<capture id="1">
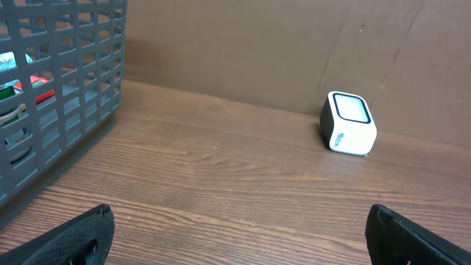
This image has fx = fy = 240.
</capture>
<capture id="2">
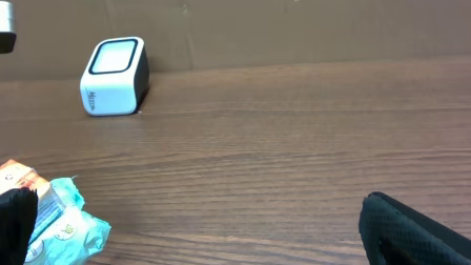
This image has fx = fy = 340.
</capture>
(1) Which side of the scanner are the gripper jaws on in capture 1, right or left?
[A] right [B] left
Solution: B
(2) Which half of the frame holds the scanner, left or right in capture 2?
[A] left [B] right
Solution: A
